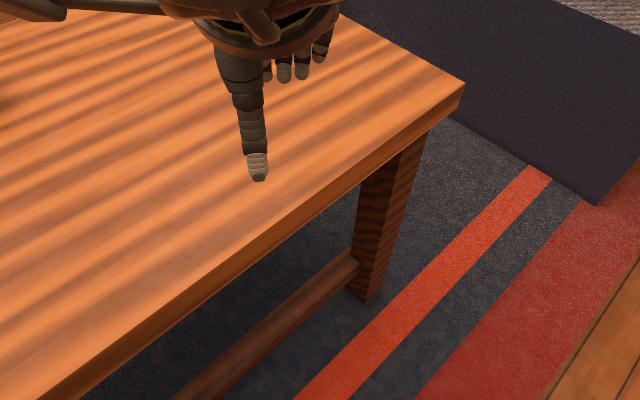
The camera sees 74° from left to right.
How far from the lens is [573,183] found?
61.22 inches

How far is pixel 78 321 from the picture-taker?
46.0 centimetres

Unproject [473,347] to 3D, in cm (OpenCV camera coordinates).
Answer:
(43.9, 42.2, 122.2)

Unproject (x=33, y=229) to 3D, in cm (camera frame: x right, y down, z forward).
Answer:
(-35.6, 3.7, 53.0)

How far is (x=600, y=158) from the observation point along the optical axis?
4.692ft

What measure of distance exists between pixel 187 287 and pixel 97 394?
86.8cm

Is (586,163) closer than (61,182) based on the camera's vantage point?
No

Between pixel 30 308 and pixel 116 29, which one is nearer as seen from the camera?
pixel 30 308

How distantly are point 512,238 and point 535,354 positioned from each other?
38.8 centimetres

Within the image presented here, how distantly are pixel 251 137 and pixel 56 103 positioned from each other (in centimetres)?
57.7

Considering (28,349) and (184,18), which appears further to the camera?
(28,349)

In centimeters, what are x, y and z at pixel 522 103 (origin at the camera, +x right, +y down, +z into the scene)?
(72.5, -34.6, 152.9)

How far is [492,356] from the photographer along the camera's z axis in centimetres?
120.7

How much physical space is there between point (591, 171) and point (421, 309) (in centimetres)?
79.2

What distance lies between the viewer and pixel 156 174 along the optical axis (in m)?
0.589

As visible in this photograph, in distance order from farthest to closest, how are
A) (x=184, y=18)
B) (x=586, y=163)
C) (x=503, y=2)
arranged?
(x=586, y=163), (x=503, y=2), (x=184, y=18)

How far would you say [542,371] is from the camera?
118.5 centimetres

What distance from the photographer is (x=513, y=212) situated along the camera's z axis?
1507 millimetres

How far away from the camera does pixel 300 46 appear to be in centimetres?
17.3

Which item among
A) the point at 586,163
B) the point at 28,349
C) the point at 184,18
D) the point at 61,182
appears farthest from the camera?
the point at 586,163

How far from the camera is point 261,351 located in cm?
99.8

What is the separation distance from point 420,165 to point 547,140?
0.453 metres

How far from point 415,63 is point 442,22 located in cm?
96.9
